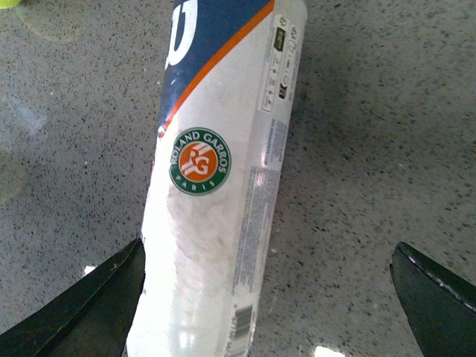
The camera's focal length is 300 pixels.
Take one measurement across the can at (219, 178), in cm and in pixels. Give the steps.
Actual span ≈ 6.4 cm
Endpoints: (152, 169), (278, 187)
Apparent span = √((278 - 152)² + (187 - 169)²) = 127 px
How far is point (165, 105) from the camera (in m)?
0.141
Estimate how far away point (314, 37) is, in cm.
19.0
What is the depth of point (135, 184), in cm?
23.2
